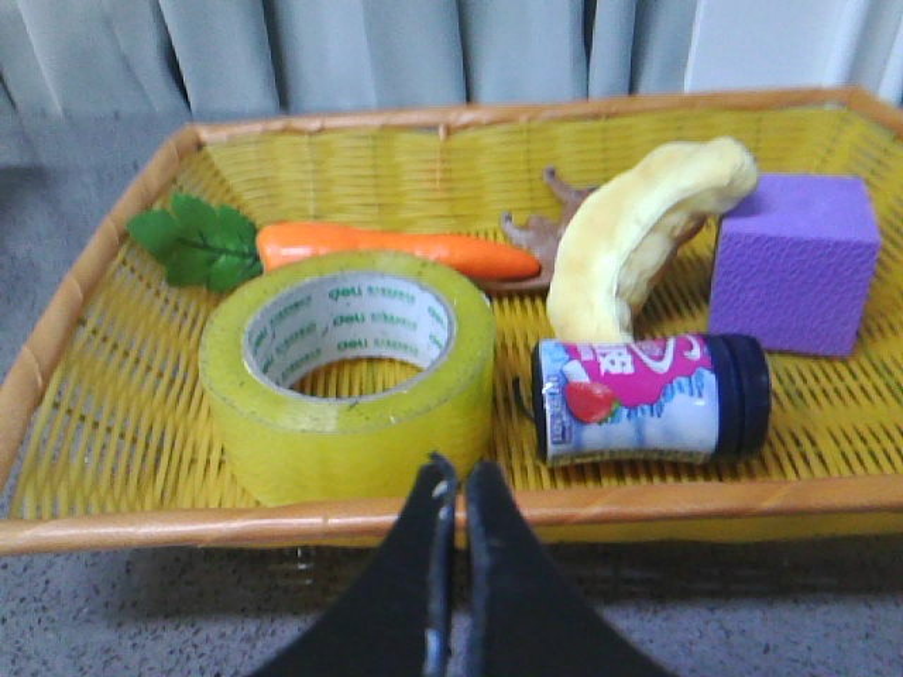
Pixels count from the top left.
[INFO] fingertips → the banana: 21.7 cm
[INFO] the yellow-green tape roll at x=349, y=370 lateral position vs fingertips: left by 4.8 cm
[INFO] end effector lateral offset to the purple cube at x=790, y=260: right by 14.0 cm
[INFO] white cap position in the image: not in frame
